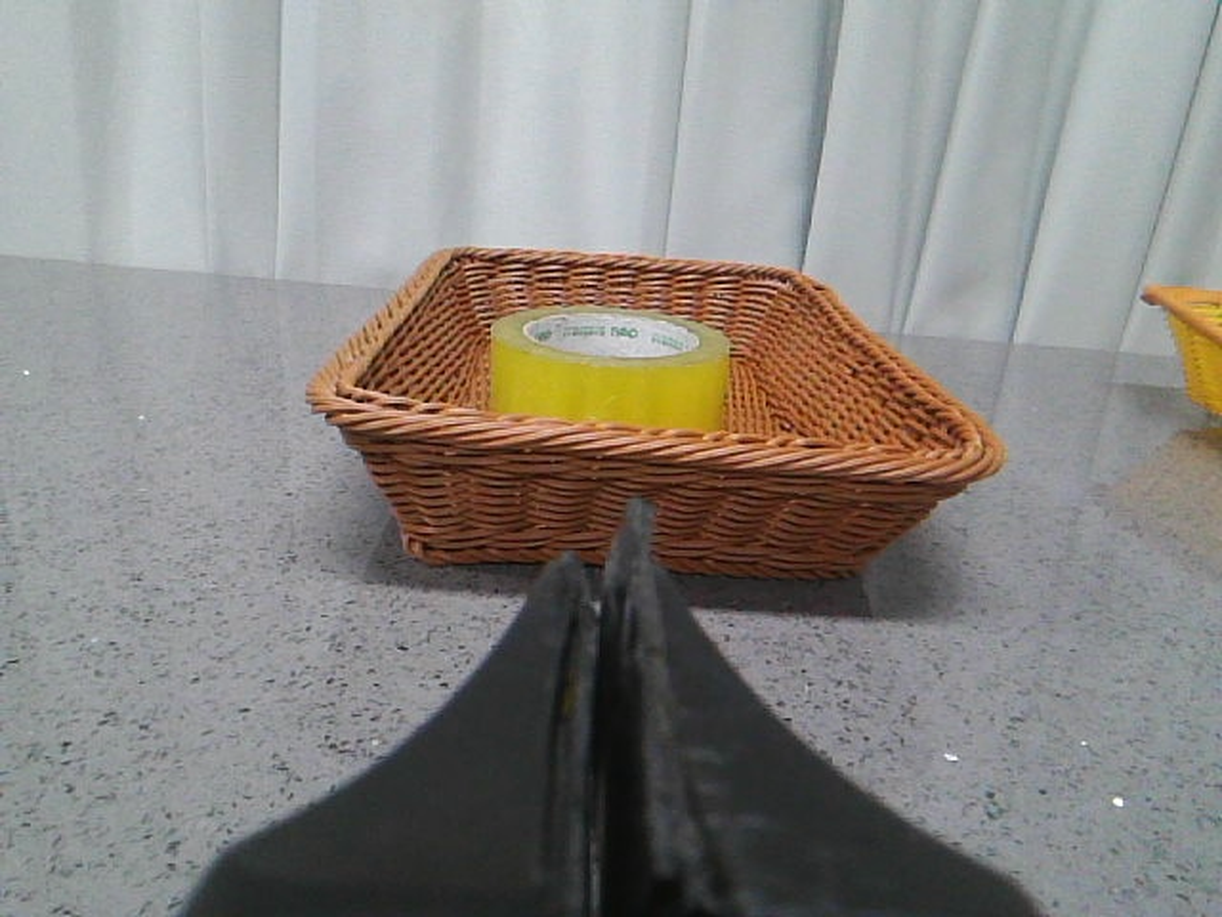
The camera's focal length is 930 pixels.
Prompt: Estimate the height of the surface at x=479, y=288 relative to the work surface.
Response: 1.8 inches

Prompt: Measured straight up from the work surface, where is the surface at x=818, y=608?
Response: 0.0 inches

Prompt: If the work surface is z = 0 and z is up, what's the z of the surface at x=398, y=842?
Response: 4.9 inches

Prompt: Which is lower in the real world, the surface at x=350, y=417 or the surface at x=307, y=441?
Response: the surface at x=307, y=441

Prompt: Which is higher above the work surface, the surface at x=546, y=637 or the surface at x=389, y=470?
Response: the surface at x=546, y=637

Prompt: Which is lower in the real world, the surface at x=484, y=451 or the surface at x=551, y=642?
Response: the surface at x=484, y=451

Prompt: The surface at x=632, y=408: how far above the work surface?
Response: 1.9 inches

